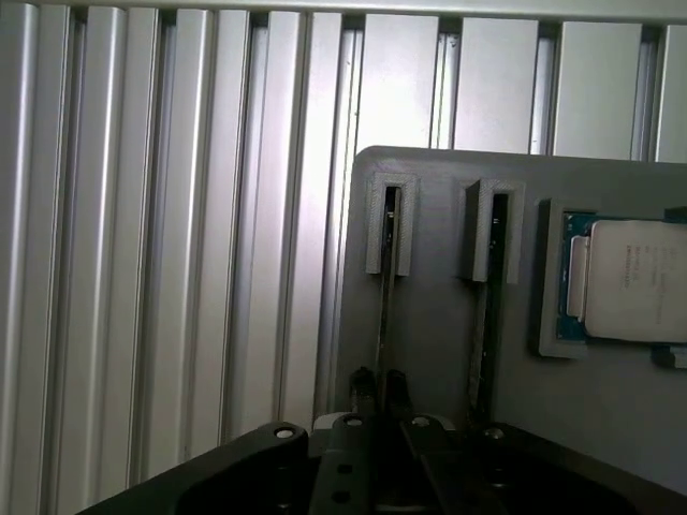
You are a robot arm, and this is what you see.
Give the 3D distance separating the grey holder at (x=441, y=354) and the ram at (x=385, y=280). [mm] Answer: 41mm
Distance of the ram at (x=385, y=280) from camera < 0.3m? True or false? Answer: True
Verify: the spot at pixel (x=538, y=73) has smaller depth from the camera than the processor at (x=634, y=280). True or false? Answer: False
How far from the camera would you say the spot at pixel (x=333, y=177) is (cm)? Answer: 17.6cm
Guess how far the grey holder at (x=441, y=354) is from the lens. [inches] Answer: 6.4in
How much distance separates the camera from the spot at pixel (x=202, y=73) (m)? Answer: 0.178m
